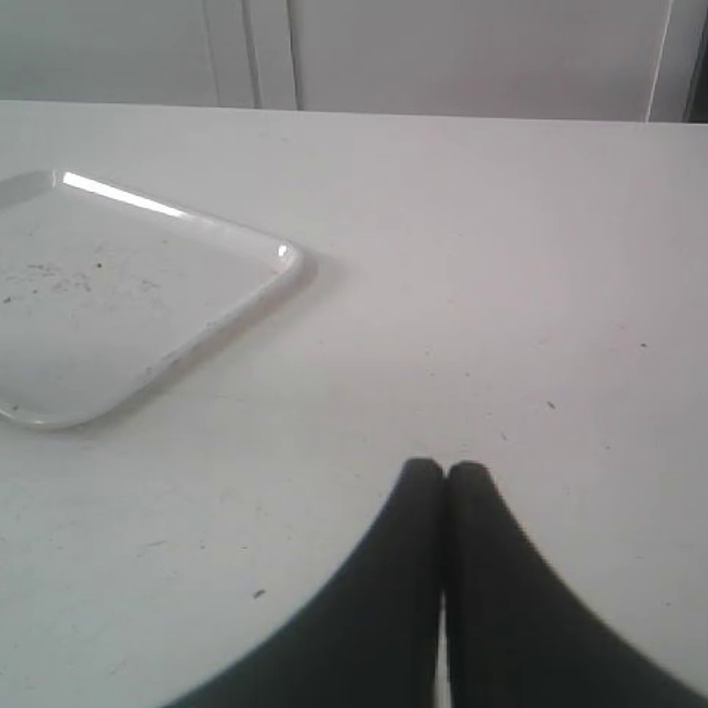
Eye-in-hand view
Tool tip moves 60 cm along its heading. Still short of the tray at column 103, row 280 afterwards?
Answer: no
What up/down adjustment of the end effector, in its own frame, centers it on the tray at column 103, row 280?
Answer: down 6.0 cm
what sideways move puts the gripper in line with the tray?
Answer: left 20.4 cm
